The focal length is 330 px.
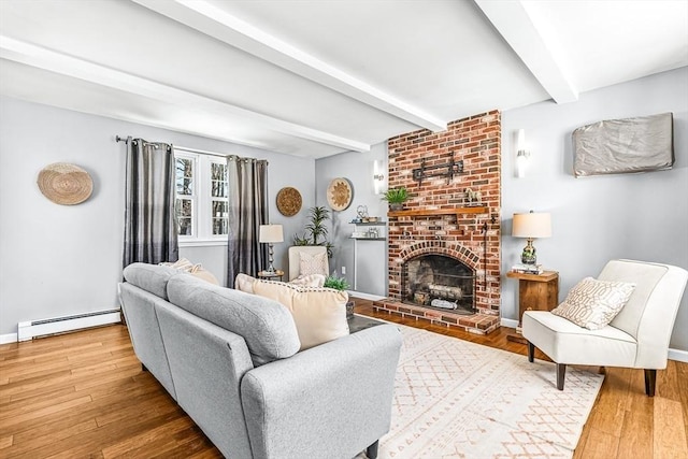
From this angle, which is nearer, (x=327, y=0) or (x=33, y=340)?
(x=327, y=0)

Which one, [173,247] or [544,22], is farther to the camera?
[173,247]

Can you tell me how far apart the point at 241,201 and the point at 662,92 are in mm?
5065

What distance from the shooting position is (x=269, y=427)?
115 cm

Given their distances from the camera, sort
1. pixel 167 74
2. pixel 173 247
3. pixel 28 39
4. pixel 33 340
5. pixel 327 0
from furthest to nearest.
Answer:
1. pixel 173 247
2. pixel 33 340
3. pixel 167 74
4. pixel 28 39
5. pixel 327 0

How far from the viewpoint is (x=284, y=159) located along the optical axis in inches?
231

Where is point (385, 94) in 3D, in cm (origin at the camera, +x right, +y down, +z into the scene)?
(43, -141, 339)

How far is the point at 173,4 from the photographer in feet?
6.22

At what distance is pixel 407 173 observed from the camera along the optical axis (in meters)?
4.81

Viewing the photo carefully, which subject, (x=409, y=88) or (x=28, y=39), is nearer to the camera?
(x=28, y=39)

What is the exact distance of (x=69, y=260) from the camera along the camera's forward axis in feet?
12.3

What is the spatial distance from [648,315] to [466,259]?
2.03 metres

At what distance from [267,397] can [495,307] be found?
11.5 ft

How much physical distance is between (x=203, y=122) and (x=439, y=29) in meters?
3.10

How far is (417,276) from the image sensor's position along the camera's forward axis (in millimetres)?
4750

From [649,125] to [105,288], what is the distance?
19.7ft

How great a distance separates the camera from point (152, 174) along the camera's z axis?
423cm

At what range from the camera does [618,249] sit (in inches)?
126

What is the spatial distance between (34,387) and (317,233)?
13.5 feet

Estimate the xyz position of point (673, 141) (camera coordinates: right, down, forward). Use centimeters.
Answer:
(292, -78, 289)

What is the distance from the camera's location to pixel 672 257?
2.93m

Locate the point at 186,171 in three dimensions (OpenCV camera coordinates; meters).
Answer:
(-2.30, -0.85, 4.76)

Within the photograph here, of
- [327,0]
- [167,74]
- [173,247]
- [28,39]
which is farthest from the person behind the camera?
[173,247]
